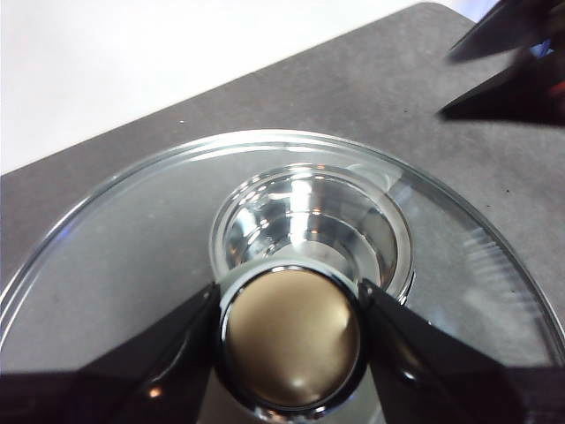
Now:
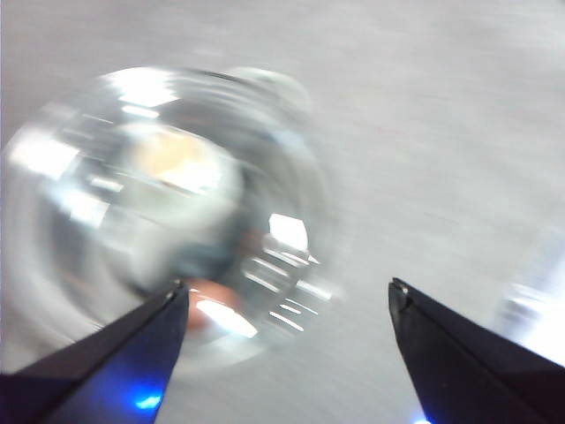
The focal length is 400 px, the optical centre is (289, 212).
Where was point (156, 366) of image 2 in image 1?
on the gripper
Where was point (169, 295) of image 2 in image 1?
on the gripper
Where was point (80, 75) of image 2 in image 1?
[255, 165]
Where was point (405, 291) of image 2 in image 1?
on the gripper
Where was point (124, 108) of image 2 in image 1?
[293, 184]
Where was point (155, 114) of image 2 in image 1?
[311, 189]
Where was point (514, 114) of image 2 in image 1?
out of view
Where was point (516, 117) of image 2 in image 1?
out of view
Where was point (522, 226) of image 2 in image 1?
out of view
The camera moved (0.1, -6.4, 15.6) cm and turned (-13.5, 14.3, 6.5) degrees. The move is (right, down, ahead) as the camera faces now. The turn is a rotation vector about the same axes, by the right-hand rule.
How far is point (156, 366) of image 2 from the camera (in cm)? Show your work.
Match in image 1: it moves with the camera, so can't triangulate
Depth by eye ≈ 10.5 cm
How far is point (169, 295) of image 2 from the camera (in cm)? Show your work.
Match in image 1: it moves with the camera, so can't triangulate
Depth by eye ≈ 11.6 cm
